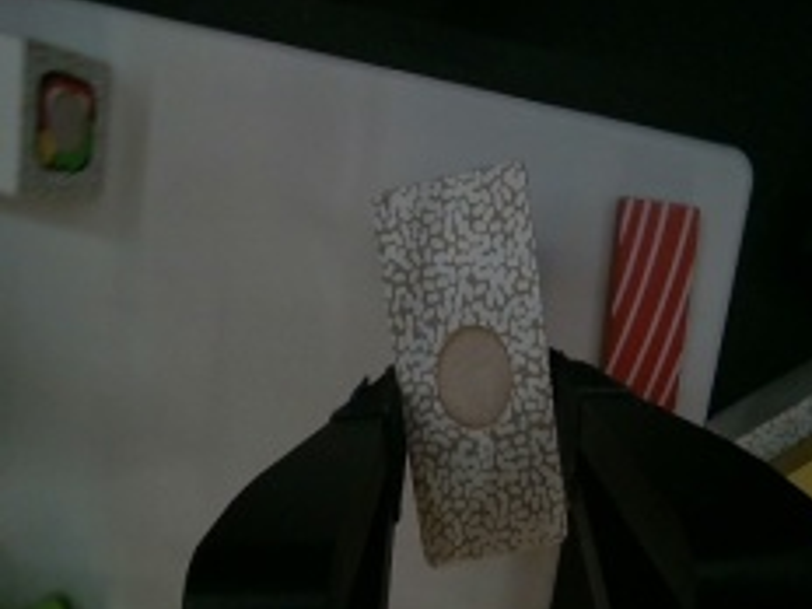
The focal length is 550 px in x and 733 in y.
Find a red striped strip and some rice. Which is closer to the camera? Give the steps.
Red striped strip: pixel (656, 281), depth ≈ 18.9 cm
Rice: pixel (467, 365), depth ≈ 12.6 cm
Comparison: 12.6 < 18.9
Closer: rice
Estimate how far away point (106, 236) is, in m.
0.22
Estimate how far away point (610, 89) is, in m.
0.19
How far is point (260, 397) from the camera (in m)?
0.22
